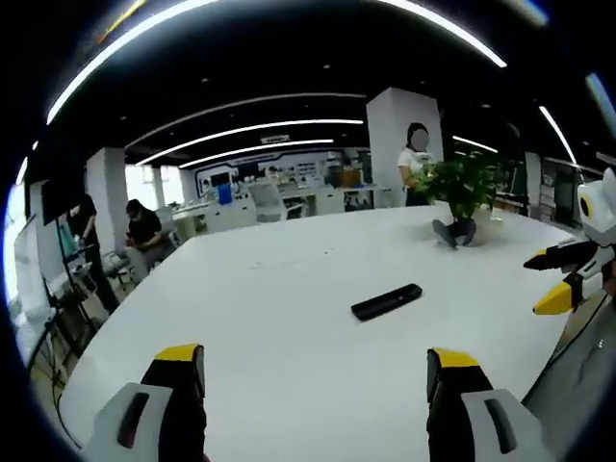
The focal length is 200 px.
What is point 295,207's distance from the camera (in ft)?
7.21

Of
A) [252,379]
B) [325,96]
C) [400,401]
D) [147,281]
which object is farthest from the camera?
[325,96]

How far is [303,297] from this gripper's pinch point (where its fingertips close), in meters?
0.30

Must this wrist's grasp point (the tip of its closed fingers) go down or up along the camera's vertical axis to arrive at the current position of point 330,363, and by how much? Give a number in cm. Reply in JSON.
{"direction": "down", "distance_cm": 11.3}

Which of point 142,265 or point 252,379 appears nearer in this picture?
point 252,379

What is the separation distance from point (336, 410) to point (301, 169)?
510.1 centimetres

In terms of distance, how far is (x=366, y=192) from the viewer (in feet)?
11.08

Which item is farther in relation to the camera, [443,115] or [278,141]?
[278,141]

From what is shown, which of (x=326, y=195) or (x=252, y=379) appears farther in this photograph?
(x=326, y=195)

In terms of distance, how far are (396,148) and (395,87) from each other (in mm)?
1007

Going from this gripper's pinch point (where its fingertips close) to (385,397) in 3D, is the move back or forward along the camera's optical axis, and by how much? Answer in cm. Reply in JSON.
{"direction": "forward", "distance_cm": 6.1}

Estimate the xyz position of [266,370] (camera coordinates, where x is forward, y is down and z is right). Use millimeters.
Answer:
(244, 176, -73)

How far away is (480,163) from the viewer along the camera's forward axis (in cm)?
52.2

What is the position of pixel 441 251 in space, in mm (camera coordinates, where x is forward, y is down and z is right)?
(541, 17, 378)

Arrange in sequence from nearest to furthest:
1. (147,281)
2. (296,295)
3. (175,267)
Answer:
(296,295)
(147,281)
(175,267)

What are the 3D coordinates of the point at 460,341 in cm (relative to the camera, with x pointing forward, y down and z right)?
(23.4, 14.8, 22.3)

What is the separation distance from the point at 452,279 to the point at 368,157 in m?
4.85

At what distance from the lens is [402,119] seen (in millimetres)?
2319

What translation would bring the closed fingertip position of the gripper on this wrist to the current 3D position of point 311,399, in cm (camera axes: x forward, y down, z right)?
(7.2, 13.6, -0.5)

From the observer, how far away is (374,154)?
3.11 m

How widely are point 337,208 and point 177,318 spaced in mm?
2508

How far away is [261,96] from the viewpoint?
9.018 ft

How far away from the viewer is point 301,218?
3.668 ft

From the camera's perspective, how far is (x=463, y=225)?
58.2 centimetres

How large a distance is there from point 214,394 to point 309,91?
156.92 inches

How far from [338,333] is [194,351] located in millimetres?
259

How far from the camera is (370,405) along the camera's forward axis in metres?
0.18
